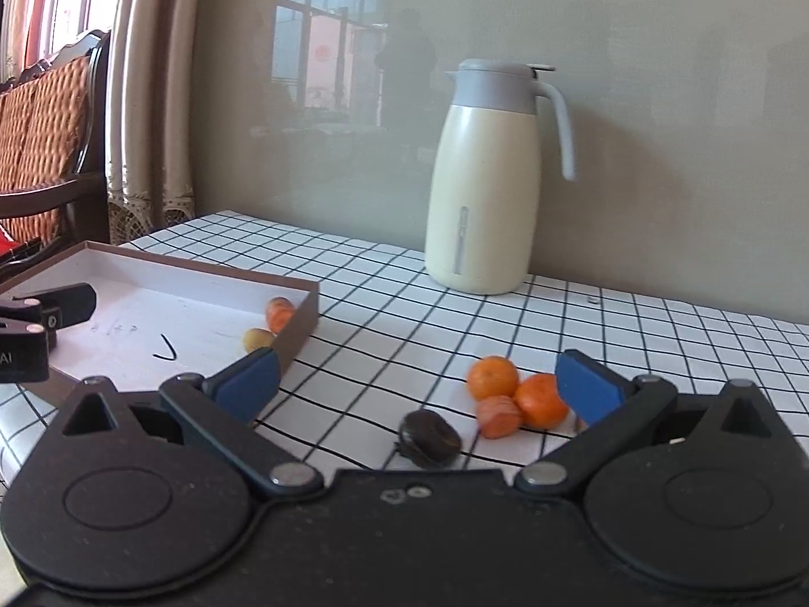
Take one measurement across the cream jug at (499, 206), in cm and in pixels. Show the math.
Real size ≈ 27.1 cm
Edges: (490, 295), (514, 62)
Size in pixels = √((514 − 490)² + (295 − 62)²) = 234 px
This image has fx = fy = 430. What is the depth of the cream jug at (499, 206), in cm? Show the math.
Distance from the camera = focal length × real size ÷ size in pixels = 430 × 27.1 ÷ 234 = 49.8 cm
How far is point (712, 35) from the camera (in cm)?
42.6
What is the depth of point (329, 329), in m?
0.410
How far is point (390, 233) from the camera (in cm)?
67.3
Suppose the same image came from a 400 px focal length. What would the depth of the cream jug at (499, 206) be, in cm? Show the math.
Distance from the camera = focal length × real size ÷ size in pixels = 400 × 27.1 ÷ 234 = 46.3 cm
